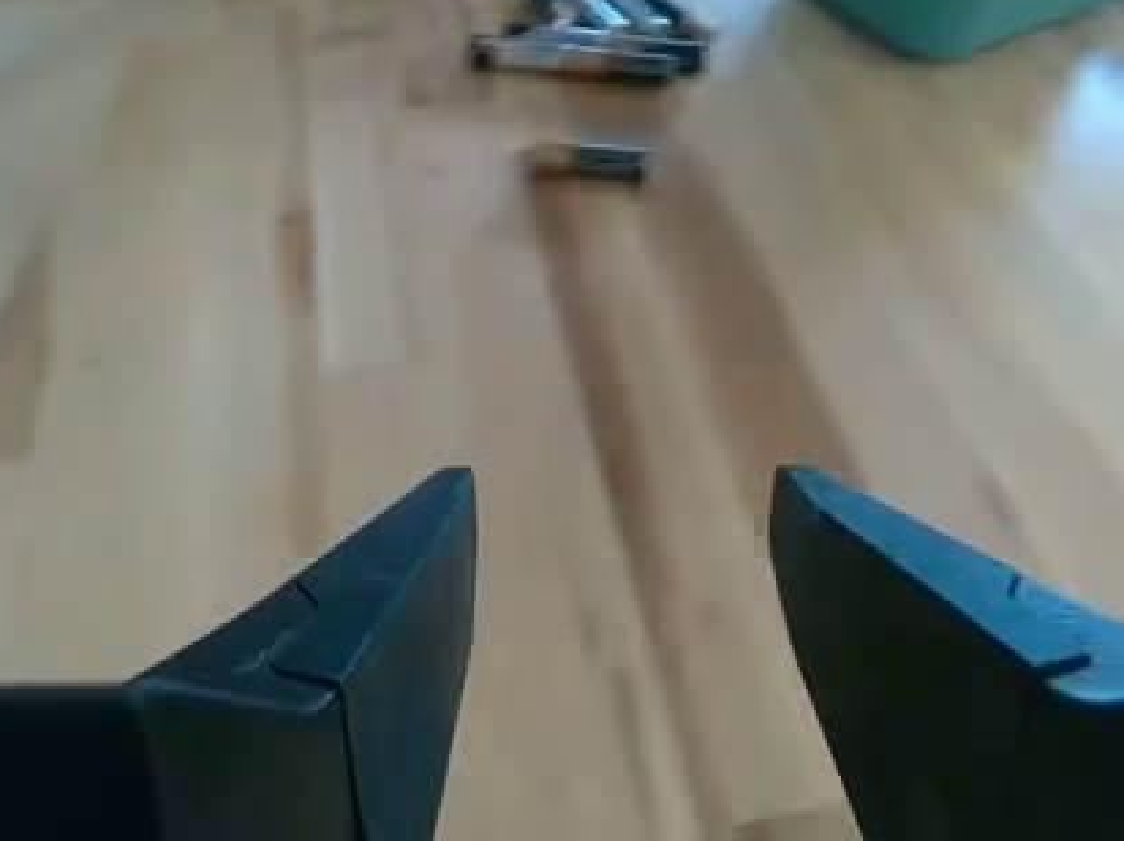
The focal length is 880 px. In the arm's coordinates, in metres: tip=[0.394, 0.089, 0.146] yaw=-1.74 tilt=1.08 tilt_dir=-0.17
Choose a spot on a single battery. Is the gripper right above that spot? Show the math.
Single battery: pixel (591, 164)
Going straight down, the gripper lands at: (582, 813)
Gap right in the image ≈ 0.009 m
Gap up in the image ≈ 0.252 m
Image right, in the arm's axes = (cos(yaw), sin(yaw)) = (cos(-1.74), sin(-1.74)) = (-0.168, -0.986)
Image up, in the arm's axes = (-sin(yaw), cos(yaw)) = (0.986, -0.168)
Move = gap right × image right + gap up × image up = 0.009 × (-0.168, -0.986) + 0.252 × (0.986, -0.168) = (0.247, -0.051) m
New position = tip + move = (0.394, 0.089) + (0.247, -0.051) = (0.641, 0.038) m
Distance to move = √(0.247² + (-0.051)²) = 0.252 m
Lined up (within 0.02 m)? 0.252 ≥ 0.02, so no
